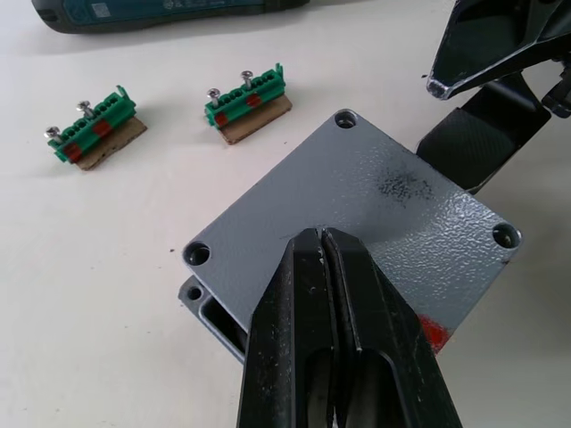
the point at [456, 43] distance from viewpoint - 83 mm
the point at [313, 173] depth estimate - 115 mm
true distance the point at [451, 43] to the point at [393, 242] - 55 mm
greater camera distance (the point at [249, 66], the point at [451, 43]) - The point at [249, 66]
